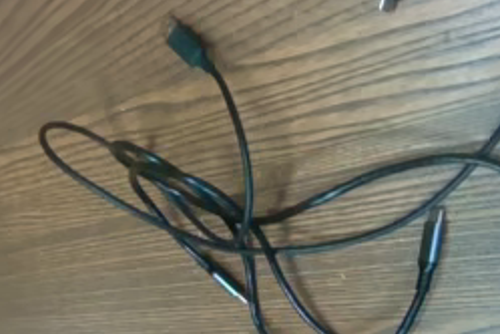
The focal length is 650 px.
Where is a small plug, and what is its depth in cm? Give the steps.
Location: (185, 45)
Opposite edges: (168, 28), (214, 67)
Size in the image = sqrt((214 - 168)**2 + (67 - 28)**2) = 60 px
Real size ~ 3.5 cm
Depth = focal length * real size / size in the image = 650 * 3.5 / 60 = 37.9 cm
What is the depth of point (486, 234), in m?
0.33
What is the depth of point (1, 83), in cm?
47.8
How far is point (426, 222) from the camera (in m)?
0.34
